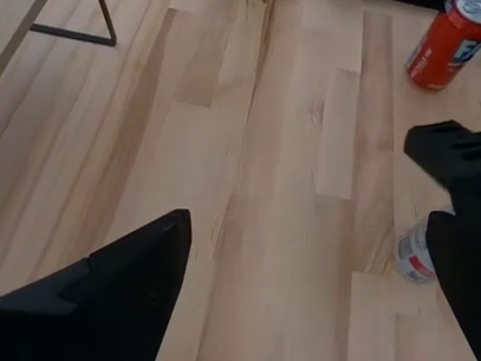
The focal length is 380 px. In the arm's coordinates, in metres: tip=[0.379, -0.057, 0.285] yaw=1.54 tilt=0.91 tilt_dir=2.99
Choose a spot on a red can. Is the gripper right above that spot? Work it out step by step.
Red can: pixel (462, 27)
Going straight down, the gripper lands at: (242, 347)
Error right in the picture ~ 0.224 m
Error up in the picture ~ 0.319 m
Picture right, in the arm's axes = (cos(yaw), sin(yaw)) = (cos(1.54), sin(1.54)) = (0.031, 1.000)
Picture up, in the arm's axes = (-sin(yaw), cos(yaw)) = (-1.000, 0.031)
Move = error right * picture right + error up * picture up = 0.224 * (0.031, 1.000) + 0.319 * (-1.000, 0.031) = (-0.312, 0.234) m
New position = tip + move = (0.379, -0.057) + (-0.312, 0.234) = (0.067, 0.177) m
Length of the move = sqrt((-0.312)**2 + 0.234**2) = 0.390 m
Lined up (within 0.02 m)? 0.390 >= 0.02, so no
